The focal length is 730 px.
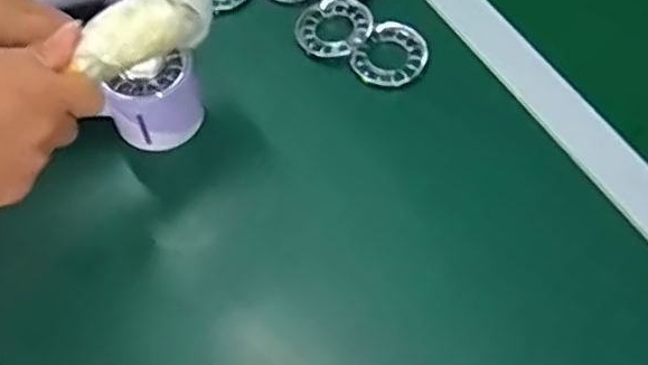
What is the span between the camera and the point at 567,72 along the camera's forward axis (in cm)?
109.4

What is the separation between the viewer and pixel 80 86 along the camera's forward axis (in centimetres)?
40.8

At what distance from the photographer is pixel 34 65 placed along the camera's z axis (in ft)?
1.292

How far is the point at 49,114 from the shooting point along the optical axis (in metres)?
0.392

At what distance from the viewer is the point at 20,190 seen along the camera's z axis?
15.43 inches

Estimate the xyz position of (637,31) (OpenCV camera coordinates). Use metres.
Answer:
(0.444, -0.214, 1.047)

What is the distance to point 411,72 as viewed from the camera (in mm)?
550

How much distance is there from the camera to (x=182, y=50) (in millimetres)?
480

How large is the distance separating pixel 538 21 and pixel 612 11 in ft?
0.337

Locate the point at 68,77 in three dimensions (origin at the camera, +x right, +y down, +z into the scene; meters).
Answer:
(-0.143, -0.058, 0.403)

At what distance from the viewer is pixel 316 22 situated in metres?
0.572

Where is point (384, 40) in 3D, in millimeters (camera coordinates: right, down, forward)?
(46, -108, 557)

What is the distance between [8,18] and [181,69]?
12.6cm

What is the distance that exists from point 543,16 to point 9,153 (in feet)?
2.953

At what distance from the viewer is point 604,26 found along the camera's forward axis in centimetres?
106.2
